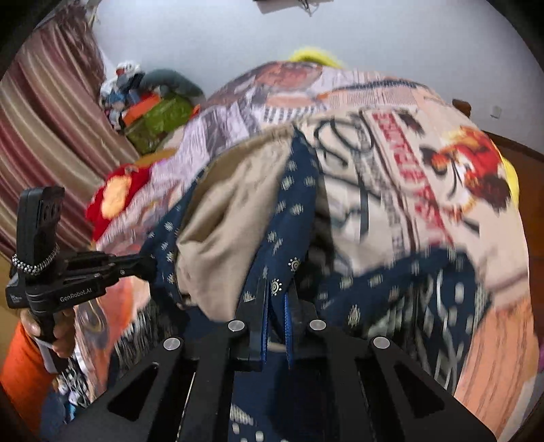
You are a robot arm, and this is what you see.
**Question:** From the camera, how far is pixel (402, 103) in inches?
**Answer:** Around 11.0 in

**Question:** From the camera, how far is pixel (338, 149) in inches?
**Answer:** Around 9.8 in

**Question:** From the camera, how far is pixel (155, 156) in inches?
**Answer:** Around 30.6 in

